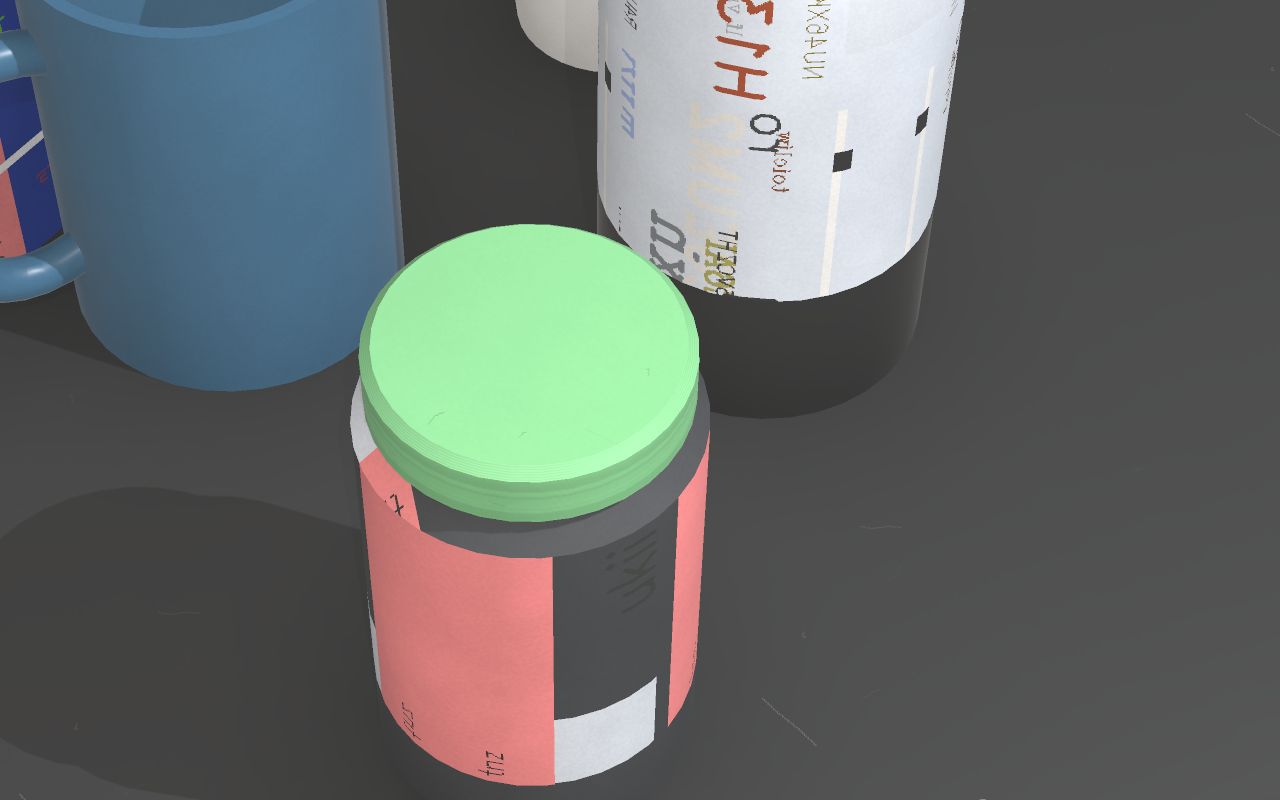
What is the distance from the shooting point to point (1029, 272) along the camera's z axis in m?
0.650

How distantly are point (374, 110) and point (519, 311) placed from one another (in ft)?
0.403

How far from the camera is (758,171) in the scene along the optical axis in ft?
1.834

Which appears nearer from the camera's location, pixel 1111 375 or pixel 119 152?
pixel 119 152

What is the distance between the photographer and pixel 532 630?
0.489m

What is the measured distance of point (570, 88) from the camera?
68.7cm

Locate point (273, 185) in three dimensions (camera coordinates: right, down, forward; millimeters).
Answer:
(-77, -45, 576)

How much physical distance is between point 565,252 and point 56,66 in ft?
0.436

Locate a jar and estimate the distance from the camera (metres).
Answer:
(532, 515), 0.467 metres

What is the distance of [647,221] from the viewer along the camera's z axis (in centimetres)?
58.7

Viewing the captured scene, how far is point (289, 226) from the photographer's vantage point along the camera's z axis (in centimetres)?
58.7

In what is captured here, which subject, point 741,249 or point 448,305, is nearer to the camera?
point 448,305

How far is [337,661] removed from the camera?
1.890ft

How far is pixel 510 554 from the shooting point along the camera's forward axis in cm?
47.2

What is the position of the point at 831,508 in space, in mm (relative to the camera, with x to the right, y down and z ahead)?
(42, 24, 604)

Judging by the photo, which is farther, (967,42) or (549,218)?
(967,42)

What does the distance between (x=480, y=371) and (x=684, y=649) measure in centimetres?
8.3

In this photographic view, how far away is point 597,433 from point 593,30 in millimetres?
236
